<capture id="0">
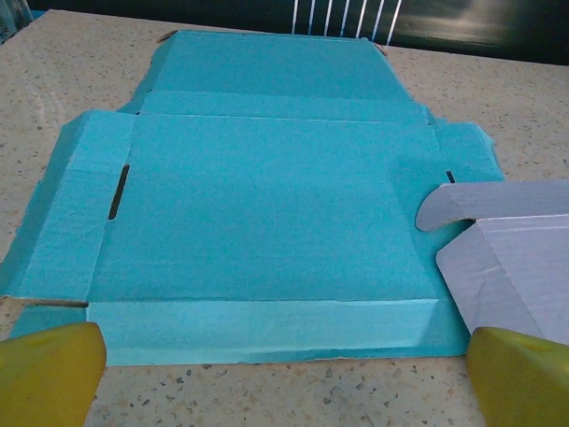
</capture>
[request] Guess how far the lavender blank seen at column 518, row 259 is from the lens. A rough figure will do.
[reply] 18 centimetres.
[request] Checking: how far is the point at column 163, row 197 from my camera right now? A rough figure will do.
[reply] 20 centimetres.
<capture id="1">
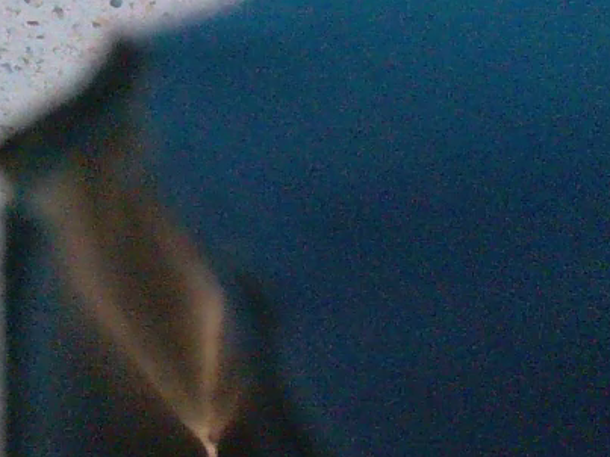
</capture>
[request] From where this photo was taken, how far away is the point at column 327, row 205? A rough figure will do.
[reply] 16 centimetres.
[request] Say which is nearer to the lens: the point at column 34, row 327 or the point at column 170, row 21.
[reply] The point at column 34, row 327.
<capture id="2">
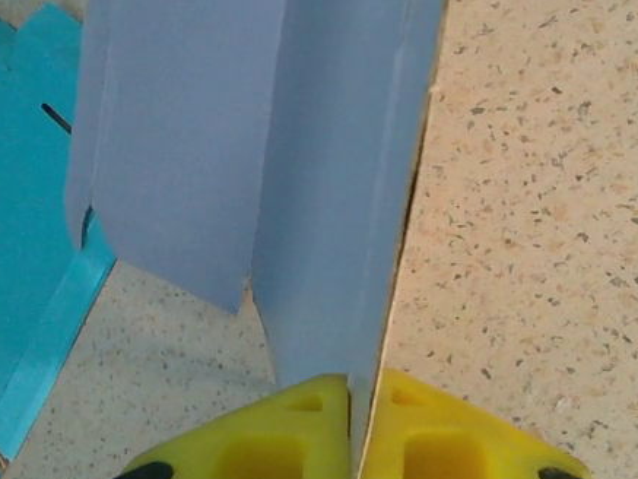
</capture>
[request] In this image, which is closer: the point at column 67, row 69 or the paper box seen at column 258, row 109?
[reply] The paper box seen at column 258, row 109.
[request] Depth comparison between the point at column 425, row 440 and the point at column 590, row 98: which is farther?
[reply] The point at column 590, row 98.
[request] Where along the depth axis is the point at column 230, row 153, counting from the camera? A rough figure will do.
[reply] 26 centimetres.
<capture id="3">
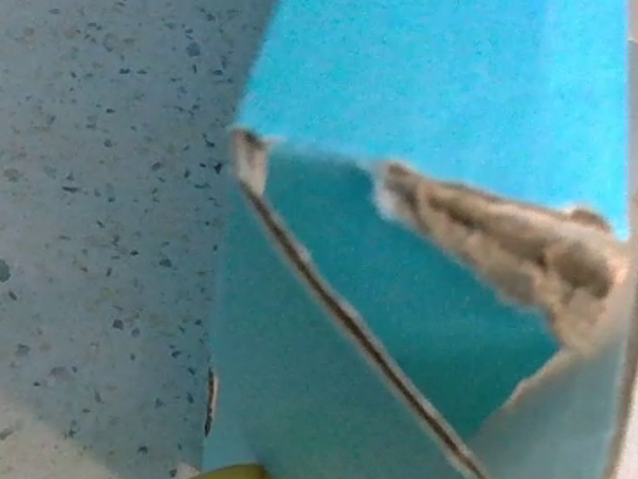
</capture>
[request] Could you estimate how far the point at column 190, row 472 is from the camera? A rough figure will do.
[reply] 15 centimetres.
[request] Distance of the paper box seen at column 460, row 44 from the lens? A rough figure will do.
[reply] 5 centimetres.
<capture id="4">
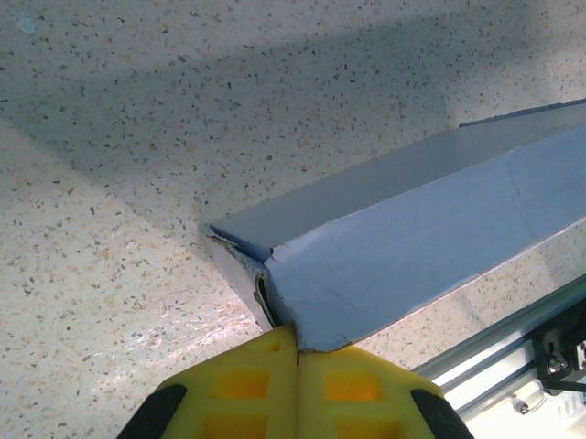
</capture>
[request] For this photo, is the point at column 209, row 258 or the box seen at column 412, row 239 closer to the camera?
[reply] The box seen at column 412, row 239.
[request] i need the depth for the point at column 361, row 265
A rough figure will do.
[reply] 9 centimetres.
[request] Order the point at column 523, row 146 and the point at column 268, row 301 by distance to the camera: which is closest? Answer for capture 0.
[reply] The point at column 268, row 301.
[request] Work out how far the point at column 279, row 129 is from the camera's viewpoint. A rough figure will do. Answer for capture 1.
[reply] 17 centimetres.
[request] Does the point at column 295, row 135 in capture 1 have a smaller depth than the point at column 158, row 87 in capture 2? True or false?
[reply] True.
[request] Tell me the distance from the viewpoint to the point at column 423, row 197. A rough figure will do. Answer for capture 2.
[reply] 22 centimetres.
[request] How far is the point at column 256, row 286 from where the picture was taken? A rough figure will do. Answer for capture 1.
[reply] 15 centimetres.
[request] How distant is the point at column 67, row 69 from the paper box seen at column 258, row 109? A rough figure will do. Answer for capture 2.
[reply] 16 centimetres.
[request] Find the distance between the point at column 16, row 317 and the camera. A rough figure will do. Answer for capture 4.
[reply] 18 centimetres.
